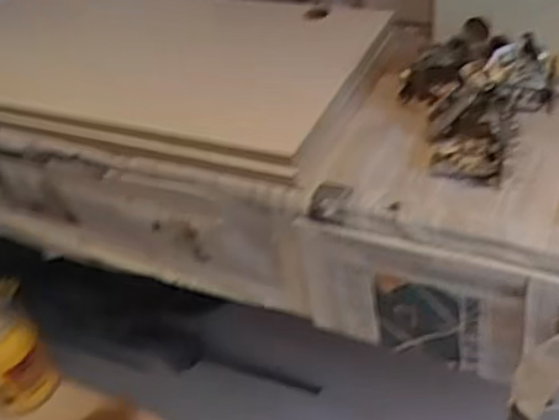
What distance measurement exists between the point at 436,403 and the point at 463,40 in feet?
2.595

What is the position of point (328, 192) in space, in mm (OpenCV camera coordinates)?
(51, -19, 759)

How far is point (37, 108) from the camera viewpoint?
3.019 ft

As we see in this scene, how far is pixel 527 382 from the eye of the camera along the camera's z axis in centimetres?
72.8

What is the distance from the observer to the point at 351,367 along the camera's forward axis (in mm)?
1402

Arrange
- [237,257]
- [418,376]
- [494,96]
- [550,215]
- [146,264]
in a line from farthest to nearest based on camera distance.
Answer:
[418,376]
[146,264]
[237,257]
[494,96]
[550,215]

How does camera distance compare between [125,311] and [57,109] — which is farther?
[125,311]

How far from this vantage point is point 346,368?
1.405 meters

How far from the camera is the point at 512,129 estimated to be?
75.2 centimetres

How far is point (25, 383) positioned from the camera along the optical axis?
4.971 feet

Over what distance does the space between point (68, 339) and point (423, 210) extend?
1210 mm

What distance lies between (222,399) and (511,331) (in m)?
0.872

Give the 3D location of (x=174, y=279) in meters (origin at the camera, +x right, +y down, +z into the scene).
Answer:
(-0.137, 0.092, 0.973)

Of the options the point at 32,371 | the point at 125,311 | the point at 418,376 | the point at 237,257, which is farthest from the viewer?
the point at 125,311

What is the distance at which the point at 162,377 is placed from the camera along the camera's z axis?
5.091 feet

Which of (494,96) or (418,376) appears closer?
(494,96)

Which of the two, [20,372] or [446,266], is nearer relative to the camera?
[446,266]

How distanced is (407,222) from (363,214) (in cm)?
4.7

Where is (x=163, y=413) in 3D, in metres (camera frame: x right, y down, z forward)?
(-0.229, 0.402, 1.470)

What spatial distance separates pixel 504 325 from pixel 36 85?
0.626 m

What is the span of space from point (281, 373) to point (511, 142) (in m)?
0.853

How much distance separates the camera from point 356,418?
4.594 ft

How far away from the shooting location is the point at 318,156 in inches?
30.46
